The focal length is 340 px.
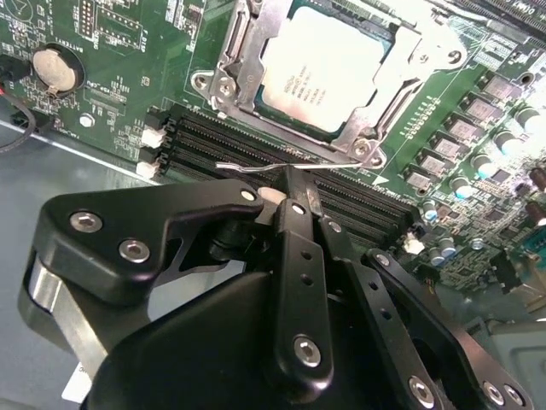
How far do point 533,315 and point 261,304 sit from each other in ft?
0.616

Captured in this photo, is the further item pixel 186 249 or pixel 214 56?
pixel 214 56

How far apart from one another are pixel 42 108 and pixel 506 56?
0.734ft

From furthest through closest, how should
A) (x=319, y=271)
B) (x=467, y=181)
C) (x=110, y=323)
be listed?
(x=467, y=181) > (x=319, y=271) > (x=110, y=323)

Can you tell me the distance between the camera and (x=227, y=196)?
104mm

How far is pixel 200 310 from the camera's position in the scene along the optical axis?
70 mm

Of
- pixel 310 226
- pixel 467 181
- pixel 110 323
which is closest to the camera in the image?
pixel 110 323

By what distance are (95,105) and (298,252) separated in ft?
0.477

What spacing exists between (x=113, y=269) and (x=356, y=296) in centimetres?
5.9

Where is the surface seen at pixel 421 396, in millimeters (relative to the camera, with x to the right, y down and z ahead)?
(29, 37, 65)

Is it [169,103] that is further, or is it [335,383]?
[169,103]

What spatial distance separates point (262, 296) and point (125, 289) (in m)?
0.031

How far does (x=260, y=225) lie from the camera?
4.35 inches

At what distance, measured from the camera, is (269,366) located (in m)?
0.061

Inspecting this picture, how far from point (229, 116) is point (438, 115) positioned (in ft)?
0.322

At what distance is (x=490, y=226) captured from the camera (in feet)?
0.625

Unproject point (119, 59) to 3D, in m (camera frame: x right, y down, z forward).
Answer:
(-0.072, -0.068, 0.158)

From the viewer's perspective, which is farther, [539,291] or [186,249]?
[539,291]

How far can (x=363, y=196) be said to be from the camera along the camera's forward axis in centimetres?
18.7

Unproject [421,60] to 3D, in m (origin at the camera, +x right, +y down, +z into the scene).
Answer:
(0.061, -0.058, 0.137)

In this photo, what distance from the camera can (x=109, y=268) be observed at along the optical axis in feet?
0.209

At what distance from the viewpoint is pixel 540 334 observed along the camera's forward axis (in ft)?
0.548

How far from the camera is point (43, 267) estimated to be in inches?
2.67
